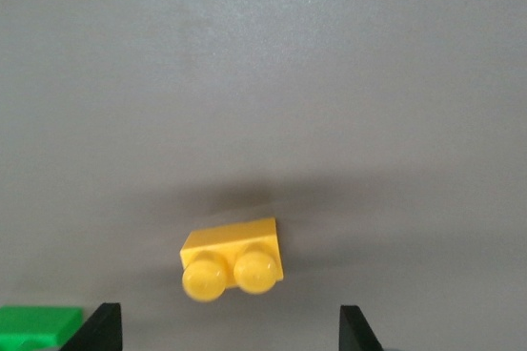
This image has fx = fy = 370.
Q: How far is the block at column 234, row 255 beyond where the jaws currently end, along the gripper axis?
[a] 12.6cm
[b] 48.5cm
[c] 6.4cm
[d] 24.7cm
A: [c] 6.4cm
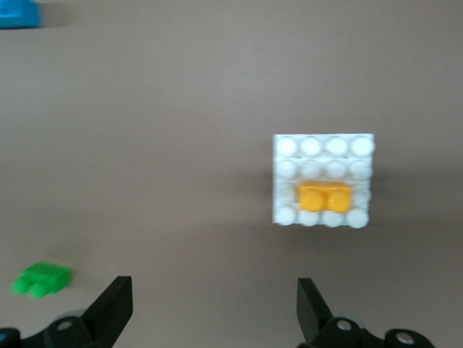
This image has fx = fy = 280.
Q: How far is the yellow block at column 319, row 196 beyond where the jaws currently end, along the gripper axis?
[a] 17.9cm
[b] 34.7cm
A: [a] 17.9cm
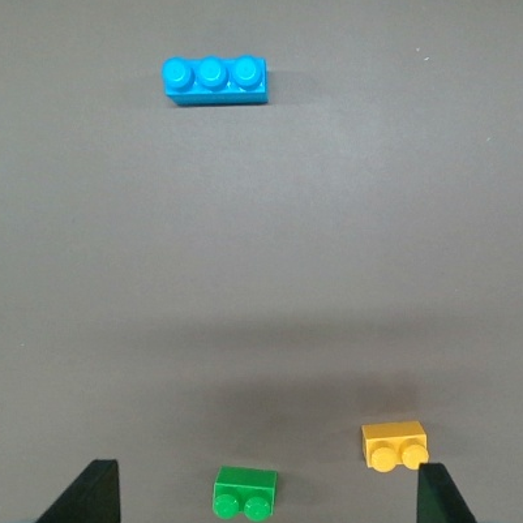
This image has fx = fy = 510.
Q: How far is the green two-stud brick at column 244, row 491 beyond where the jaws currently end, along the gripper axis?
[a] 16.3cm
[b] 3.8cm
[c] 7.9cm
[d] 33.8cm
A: [d] 33.8cm
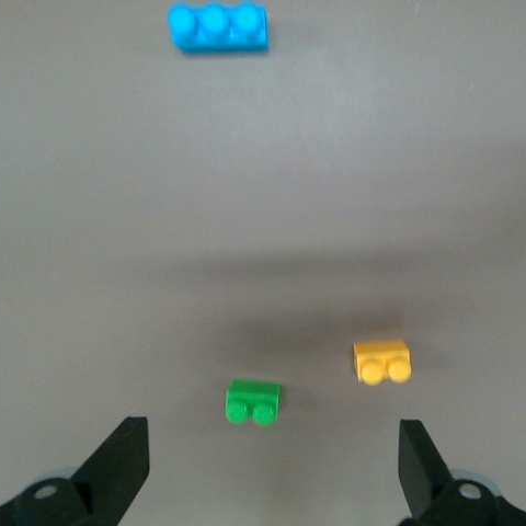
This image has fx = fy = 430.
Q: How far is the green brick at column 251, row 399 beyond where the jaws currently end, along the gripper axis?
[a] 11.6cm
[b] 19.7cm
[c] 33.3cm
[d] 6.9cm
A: [c] 33.3cm
